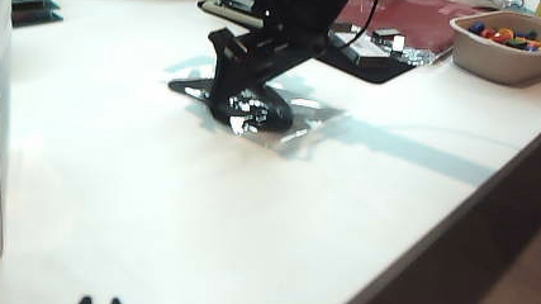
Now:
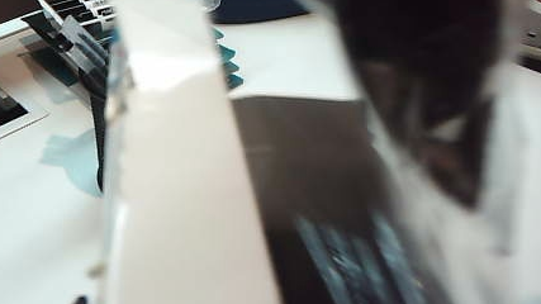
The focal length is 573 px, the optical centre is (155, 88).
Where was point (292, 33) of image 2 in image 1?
[116, 1]
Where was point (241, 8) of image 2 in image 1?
out of view
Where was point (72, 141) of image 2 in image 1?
out of view
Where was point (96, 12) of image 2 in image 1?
out of view
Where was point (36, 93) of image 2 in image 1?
out of view
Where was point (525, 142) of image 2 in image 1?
hidden
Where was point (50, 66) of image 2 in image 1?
out of view
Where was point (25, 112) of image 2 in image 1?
out of view
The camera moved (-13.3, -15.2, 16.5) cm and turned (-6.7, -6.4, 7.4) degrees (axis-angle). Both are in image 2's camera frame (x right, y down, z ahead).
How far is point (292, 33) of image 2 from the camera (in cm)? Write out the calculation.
Same point in image 1: (116, 1)
Lens distortion: small
Corrected for the turn = (116, 1) rotated by (6.7, 6.4, -7.4) degrees = (164, -67)
Parallax in x = 164 − 292 = -128 px
Pixels from centre = 164 − 155 = 9 px
Depth = (focal length × move right − pixels from centre × move ahead) / parallax = (573 × (-13.3) − 9 × 16.5) / (-128) = (-7620.9 − 148.5) / (-128) = -7769.4 / (-128) = 60.7 cm
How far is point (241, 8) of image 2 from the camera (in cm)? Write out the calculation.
Same point in image 1: out of view, so can't triangulate
Depth by eye ≈ 62.8 cm
